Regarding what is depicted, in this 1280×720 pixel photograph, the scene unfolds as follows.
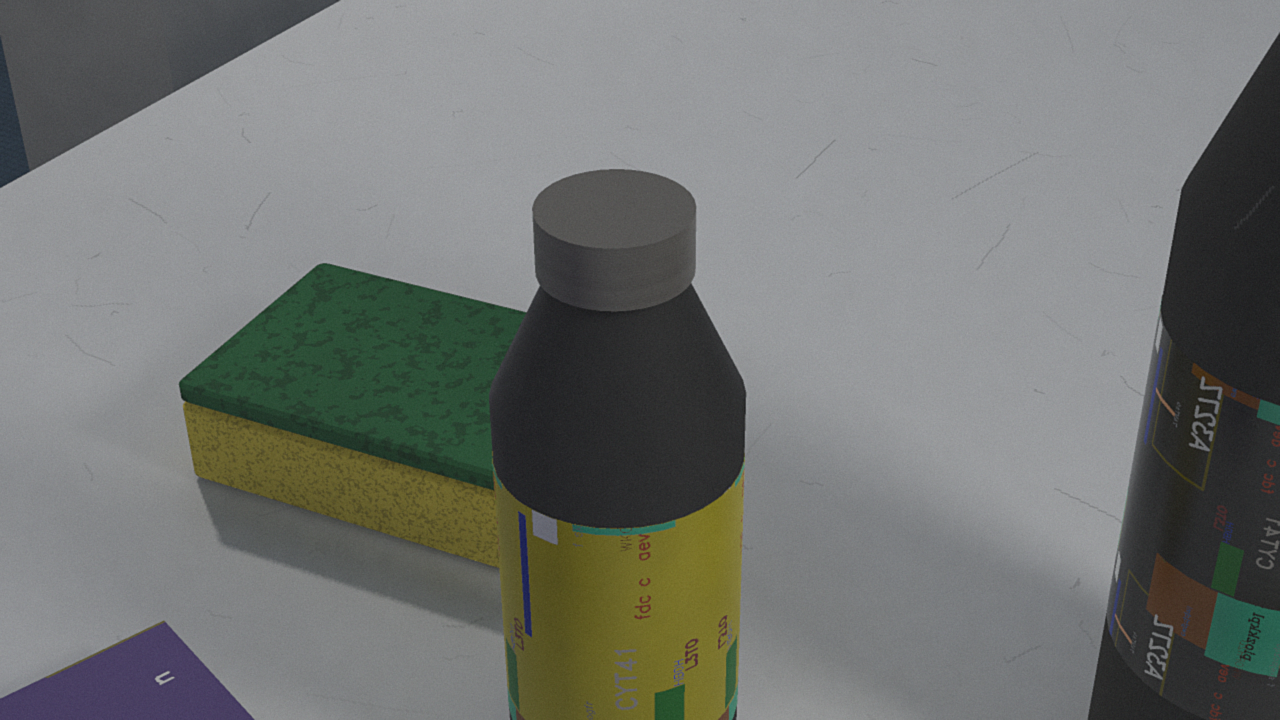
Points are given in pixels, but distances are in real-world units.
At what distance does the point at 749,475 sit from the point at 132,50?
814mm

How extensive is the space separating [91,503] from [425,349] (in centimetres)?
9.7

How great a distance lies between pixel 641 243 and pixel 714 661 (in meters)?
0.098

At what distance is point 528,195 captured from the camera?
2.034ft

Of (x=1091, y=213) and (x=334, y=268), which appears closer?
(x=334, y=268)

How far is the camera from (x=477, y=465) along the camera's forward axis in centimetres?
44.1

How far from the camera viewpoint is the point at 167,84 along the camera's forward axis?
46.50 inches

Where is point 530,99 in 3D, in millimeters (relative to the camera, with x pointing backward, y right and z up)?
(-683, -41, 98)

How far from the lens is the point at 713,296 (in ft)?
1.853

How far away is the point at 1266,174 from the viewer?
0.304 meters

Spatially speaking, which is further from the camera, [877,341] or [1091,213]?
[1091,213]

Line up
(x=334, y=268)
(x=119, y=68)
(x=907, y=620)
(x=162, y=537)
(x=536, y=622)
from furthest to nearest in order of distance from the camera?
(x=119, y=68), (x=334, y=268), (x=162, y=537), (x=907, y=620), (x=536, y=622)

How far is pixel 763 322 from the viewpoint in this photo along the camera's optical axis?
55.2 cm

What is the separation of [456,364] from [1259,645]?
0.720 ft

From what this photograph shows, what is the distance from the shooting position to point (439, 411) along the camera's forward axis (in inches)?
18.11

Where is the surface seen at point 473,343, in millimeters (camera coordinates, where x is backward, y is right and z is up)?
(-486, -44, 4)

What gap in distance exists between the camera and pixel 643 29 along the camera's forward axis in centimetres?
73.6
